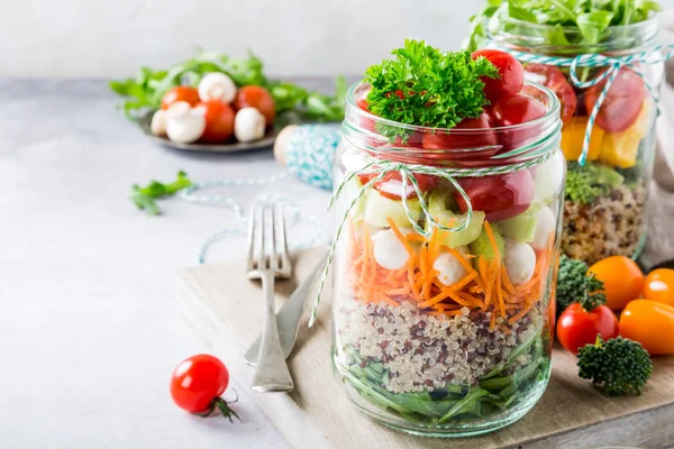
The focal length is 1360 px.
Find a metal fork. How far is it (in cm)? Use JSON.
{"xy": [269, 271], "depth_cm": 70.4}
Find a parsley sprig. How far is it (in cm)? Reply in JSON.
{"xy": [428, 85], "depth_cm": 54.8}
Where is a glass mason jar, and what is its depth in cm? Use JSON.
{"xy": [447, 268], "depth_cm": 55.0}
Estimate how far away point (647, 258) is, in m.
0.730
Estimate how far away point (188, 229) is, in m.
0.837
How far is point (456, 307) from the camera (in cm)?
55.6
